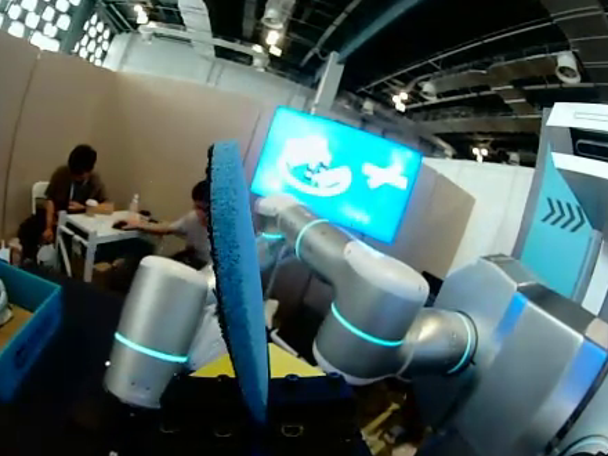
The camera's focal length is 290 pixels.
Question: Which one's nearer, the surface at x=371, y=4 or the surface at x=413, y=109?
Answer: The surface at x=371, y=4.

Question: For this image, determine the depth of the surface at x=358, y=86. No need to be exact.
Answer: Around 6.3 m.

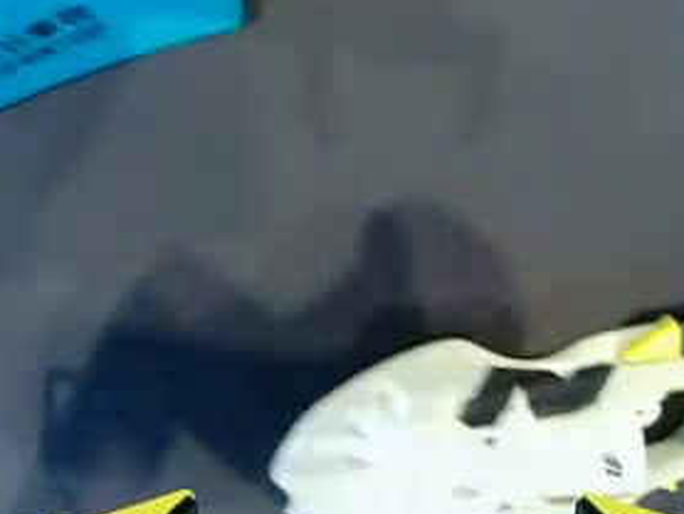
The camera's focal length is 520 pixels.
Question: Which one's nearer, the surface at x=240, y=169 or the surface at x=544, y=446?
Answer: The surface at x=544, y=446.

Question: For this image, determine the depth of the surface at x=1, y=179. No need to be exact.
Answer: Around 0.3 m.

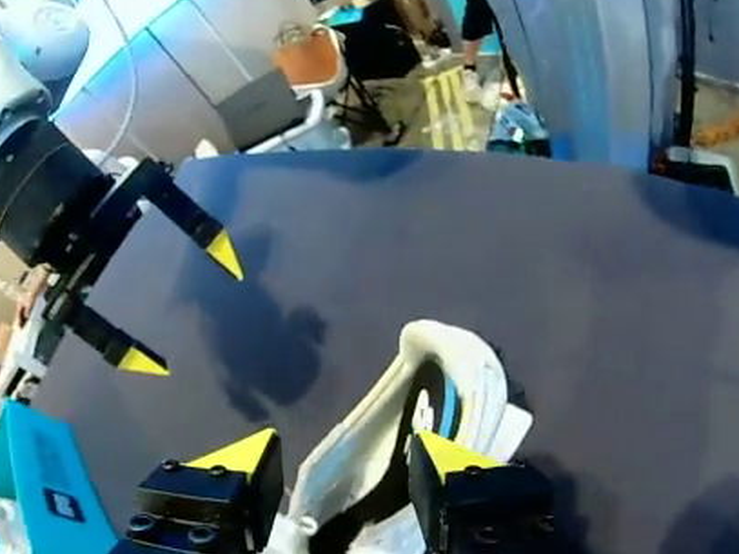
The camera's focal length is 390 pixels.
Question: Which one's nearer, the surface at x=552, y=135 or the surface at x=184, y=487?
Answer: The surface at x=184, y=487.

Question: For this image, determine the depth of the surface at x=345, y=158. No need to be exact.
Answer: Around 0.5 m.

